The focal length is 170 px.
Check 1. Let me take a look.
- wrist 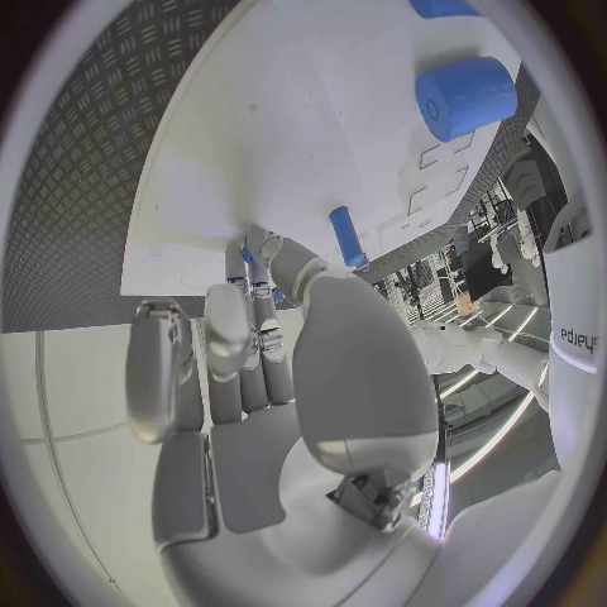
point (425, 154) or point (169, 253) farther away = point (169, 253)
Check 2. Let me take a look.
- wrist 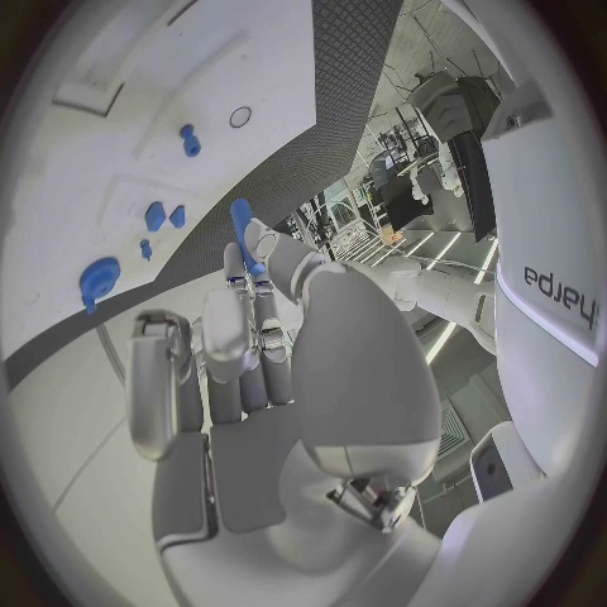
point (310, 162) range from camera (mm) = 316
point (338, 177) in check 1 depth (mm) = 117
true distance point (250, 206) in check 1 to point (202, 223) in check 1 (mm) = 38
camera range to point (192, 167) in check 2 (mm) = 137
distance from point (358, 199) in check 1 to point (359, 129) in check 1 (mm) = 67
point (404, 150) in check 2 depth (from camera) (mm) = 1783
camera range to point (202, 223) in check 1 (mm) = 113
